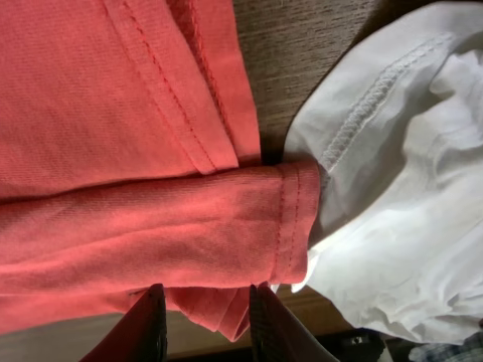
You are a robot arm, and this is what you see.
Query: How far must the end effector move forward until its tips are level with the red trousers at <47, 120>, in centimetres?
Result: 2.7
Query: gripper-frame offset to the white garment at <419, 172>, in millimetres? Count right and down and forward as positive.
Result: (+70, -27, +32)
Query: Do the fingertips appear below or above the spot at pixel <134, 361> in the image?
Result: above
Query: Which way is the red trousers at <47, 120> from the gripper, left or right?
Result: left
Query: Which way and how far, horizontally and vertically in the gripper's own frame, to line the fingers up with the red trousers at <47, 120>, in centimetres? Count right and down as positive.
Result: (-5.2, -4.6)
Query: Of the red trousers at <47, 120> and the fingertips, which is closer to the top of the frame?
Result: the red trousers at <47, 120>
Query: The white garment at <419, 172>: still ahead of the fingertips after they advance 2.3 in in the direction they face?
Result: no
